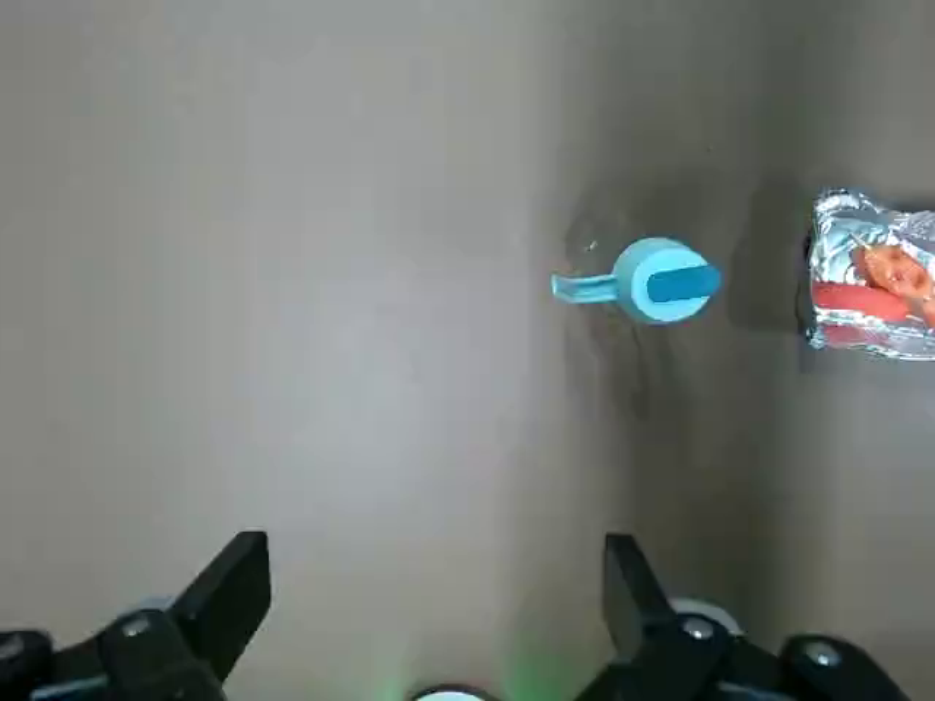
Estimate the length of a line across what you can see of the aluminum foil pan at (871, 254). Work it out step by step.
Physical size ≈ 15.5 cm
Edge pixels: (870, 351), (873, 202)
Size in the image = √((873 − 870)² + (351 − 202)²) = 149 px
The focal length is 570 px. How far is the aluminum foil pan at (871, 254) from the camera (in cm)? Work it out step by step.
Distance from the camera = focal length × physical size ÷ size in the image = 570 × 15.5 ÷ 149 = 59.3 cm
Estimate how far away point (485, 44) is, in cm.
55.7
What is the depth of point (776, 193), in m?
0.580
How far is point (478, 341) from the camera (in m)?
0.619
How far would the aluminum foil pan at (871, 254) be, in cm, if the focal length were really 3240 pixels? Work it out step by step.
Distance from the camera = focal length × physical size ÷ size in the image = 3240 × 15.5 ÷ 149 = 337.0 cm
